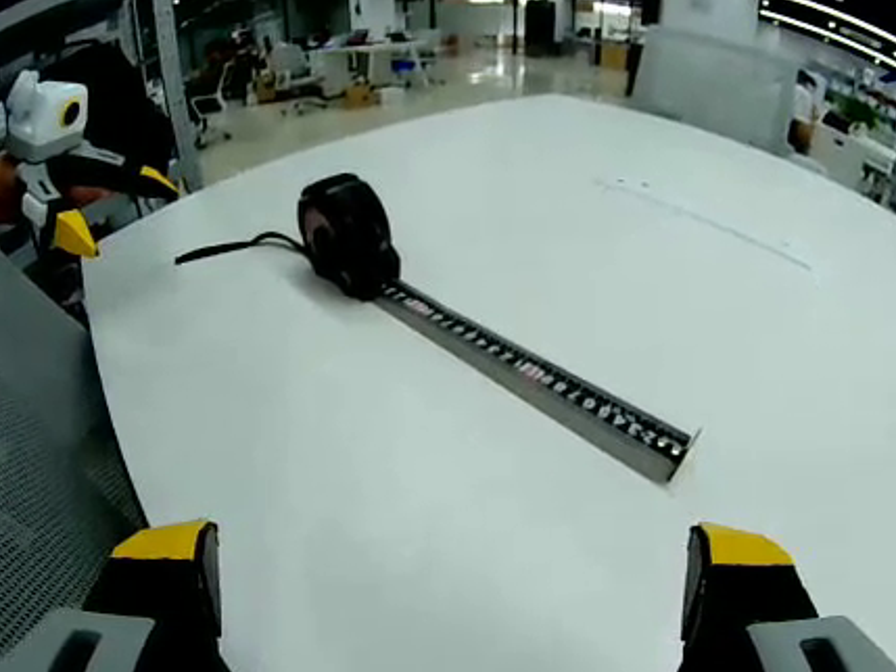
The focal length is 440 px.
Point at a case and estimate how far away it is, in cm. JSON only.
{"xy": [345, 232], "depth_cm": 31.9}
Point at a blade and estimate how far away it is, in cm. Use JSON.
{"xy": [533, 376], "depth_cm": 25.4}
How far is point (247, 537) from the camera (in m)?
0.174
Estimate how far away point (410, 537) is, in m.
0.179
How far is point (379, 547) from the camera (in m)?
0.175
